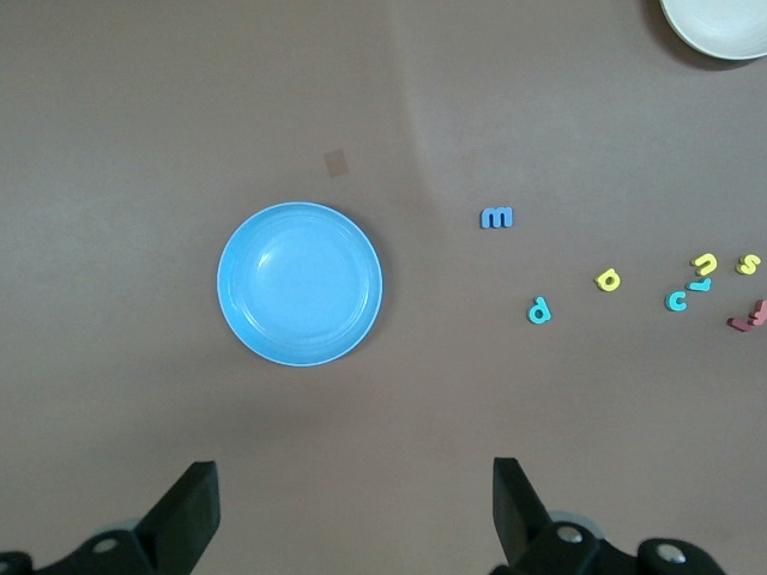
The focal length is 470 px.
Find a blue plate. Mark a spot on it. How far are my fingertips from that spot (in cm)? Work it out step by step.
Where the fingertips would meet: at (358, 468), depth ≈ 16.4 cm
Blue plate: at (300, 268), depth ≈ 57.2 cm
Ahead = object depth − fingertip depth = 57.2 − 16.4 = 40.8 cm
Right of the fingertips ≈ -9.7 cm
Down from the fingertips ≈ -9.2 cm
Straight-line distance = √(ahead² + right² + down²) = √(40.8² + (-9.7)² + (-9.2)²) = 42.9 cm
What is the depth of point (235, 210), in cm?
56.8
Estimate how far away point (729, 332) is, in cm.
58.9
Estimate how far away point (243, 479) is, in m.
0.611
